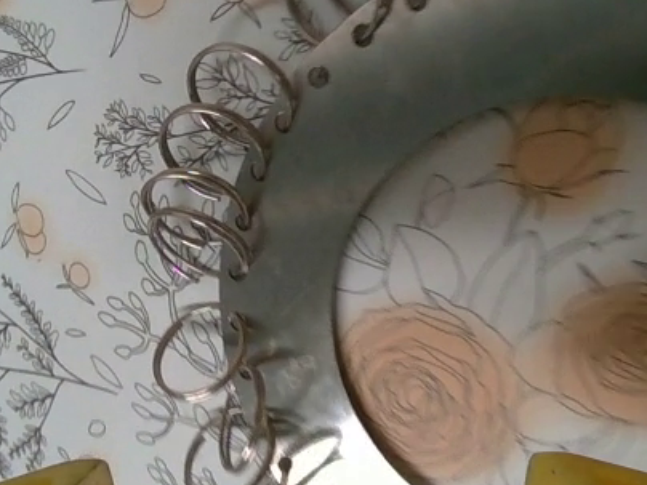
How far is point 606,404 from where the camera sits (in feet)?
0.377

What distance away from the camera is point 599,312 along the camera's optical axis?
4.44 inches

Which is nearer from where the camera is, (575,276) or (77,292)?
(575,276)

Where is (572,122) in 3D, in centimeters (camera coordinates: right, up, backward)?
(4.3, 2.1, -10.9)

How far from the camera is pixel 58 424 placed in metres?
0.170

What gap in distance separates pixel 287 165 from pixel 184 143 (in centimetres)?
2.7

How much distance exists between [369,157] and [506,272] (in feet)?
0.112

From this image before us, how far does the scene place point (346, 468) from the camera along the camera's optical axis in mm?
137

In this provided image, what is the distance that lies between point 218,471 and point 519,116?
0.350 ft

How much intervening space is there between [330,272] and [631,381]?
6.0 cm

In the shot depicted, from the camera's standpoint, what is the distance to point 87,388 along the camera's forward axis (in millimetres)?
164

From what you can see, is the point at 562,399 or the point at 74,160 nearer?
the point at 562,399

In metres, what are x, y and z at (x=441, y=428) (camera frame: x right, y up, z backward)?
(0.024, -0.038, -0.128)

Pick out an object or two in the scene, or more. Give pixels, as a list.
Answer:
- keyring (548, 23)

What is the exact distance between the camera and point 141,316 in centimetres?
15.3

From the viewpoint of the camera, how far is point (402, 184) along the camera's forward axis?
4.82 inches

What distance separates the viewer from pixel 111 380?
0.160 metres

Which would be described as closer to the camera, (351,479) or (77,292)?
(351,479)
